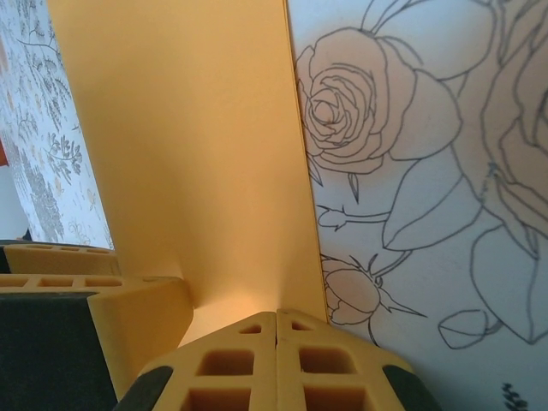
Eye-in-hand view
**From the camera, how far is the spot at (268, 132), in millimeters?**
76mm, roughly.

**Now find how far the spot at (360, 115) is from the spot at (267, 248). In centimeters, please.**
Straight line: 4.2cm.

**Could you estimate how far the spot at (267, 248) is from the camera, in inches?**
The depth is 3.4in.

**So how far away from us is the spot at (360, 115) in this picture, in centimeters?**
I'd estimate 6.0cm.

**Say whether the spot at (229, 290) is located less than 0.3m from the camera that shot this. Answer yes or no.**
yes

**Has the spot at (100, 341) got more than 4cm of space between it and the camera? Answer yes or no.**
yes

